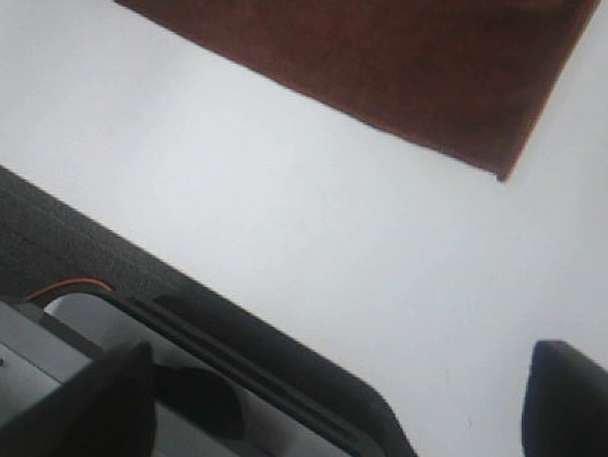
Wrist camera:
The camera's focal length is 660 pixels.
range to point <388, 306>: 394 mm
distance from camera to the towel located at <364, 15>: 410 mm
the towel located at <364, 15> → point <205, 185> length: 146 mm
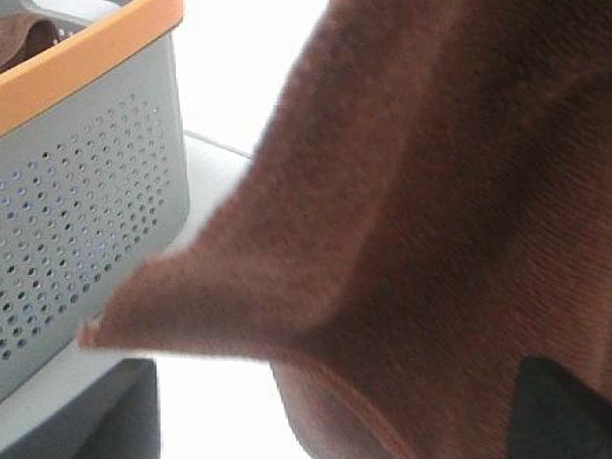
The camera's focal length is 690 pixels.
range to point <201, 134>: 624 mm
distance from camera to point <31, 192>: 369 mm
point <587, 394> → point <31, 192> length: 329 mm
